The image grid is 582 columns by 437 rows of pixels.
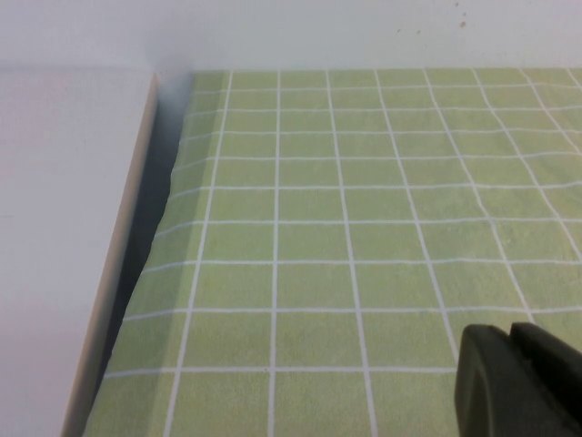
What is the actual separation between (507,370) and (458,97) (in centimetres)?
48.9

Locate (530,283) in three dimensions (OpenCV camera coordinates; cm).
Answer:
(15.2, 3.6, 34.5)

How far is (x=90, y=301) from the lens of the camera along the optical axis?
33.6 cm

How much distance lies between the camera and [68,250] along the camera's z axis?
37.1cm

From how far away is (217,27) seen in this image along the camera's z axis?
554mm

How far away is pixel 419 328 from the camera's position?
318 mm

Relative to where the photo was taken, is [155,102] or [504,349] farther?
[155,102]

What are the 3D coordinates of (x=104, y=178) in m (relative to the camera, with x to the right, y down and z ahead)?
(-0.145, -0.037, 0.435)

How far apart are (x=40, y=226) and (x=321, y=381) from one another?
0.23 metres

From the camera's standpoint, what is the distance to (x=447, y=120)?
50.3 centimetres

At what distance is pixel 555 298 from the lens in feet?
1.10

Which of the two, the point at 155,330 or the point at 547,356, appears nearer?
the point at 547,356

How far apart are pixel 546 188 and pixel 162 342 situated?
306mm

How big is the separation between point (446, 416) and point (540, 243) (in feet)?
0.52

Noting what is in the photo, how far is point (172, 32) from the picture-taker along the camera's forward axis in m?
0.56

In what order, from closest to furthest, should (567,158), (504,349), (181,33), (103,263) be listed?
1. (504,349)
2. (103,263)
3. (567,158)
4. (181,33)

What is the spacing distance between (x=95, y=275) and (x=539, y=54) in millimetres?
495

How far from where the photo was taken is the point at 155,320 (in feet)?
1.05

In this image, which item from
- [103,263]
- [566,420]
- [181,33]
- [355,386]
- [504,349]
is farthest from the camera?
[181,33]

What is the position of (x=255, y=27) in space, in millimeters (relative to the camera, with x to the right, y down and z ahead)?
(-32, -199, 555)

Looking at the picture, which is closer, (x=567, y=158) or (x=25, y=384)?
(x=25, y=384)

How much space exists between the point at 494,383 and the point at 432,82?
52.0 cm

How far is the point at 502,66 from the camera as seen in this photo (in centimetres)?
58.9
